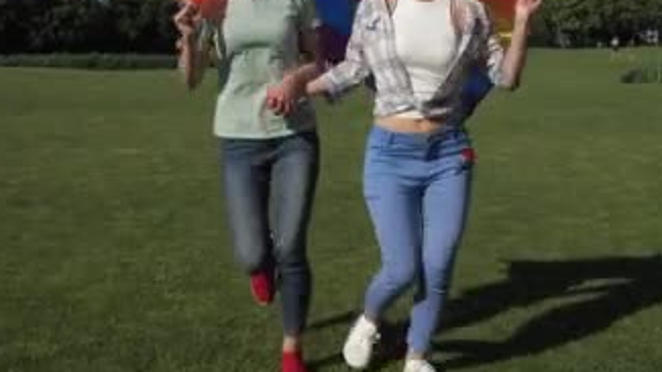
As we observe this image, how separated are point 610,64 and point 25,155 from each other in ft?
180

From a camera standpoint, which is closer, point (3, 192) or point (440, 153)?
point (440, 153)

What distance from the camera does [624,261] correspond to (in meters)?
8.92

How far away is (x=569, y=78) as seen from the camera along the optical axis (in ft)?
167

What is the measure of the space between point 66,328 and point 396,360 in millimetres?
2051

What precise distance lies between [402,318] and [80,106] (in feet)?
73.2

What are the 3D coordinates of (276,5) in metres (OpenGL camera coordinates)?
(-0.29, 0.94, -5.51)

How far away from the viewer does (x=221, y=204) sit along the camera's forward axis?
11.9m

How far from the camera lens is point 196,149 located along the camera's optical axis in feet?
58.2

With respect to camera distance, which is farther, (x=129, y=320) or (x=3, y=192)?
(x=3, y=192)

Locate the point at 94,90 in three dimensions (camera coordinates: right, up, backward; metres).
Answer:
(-8.05, 3.27, -36.35)

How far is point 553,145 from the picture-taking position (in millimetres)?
18851

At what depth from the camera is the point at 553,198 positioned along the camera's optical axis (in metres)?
12.5

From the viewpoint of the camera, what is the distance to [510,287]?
26.2 feet

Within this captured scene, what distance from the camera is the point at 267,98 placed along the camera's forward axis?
5.38m

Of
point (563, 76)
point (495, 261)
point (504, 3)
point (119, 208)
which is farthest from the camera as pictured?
point (563, 76)

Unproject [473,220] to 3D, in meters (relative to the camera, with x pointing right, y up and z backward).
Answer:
(1.47, -0.36, -11.02)

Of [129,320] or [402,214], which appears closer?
[402,214]

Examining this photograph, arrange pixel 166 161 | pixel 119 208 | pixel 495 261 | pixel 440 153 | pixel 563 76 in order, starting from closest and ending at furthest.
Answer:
1. pixel 440 153
2. pixel 495 261
3. pixel 119 208
4. pixel 166 161
5. pixel 563 76

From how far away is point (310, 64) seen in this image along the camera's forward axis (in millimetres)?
5618

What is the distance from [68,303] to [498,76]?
340 centimetres

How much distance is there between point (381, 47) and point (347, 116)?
20987mm

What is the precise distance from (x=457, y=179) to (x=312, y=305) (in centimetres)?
228
